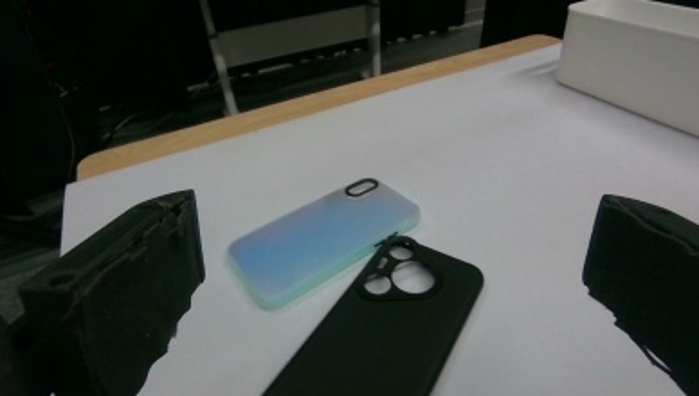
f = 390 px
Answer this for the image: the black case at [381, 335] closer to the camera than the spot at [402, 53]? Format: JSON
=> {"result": true}
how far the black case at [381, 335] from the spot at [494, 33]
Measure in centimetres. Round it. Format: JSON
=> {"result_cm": 162}
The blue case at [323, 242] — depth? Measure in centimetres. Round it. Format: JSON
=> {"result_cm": 30}
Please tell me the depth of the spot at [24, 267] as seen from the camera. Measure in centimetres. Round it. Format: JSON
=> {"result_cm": 116}
